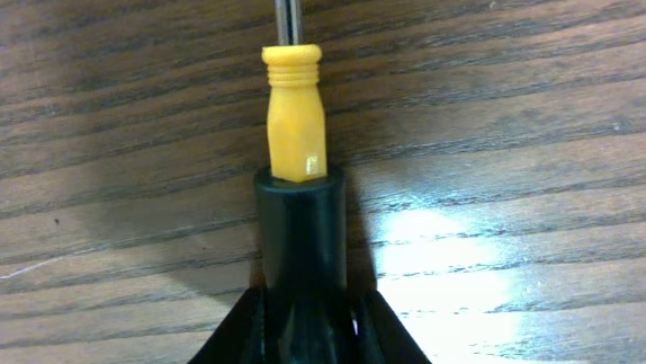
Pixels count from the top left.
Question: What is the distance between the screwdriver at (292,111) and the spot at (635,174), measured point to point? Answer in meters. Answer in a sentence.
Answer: The segment joining the screwdriver at (292,111) and the spot at (635,174) has a length of 0.08 m.

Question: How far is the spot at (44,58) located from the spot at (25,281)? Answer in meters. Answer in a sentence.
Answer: The actual distance between the spot at (44,58) and the spot at (25,281) is close to 0.06 m.

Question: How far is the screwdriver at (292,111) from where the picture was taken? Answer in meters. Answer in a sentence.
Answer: The depth at the screwdriver at (292,111) is 0.07 m.

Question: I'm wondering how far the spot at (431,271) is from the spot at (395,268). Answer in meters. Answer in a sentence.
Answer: The distance from the spot at (395,268) to the spot at (431,271) is 0.01 m.

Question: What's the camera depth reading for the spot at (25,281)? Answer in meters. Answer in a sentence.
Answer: The spot at (25,281) has a depth from the camera of 0.10 m.

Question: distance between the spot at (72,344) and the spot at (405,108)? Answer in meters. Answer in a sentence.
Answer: A string stretched from the spot at (72,344) to the spot at (405,108) would measure 0.11 m.

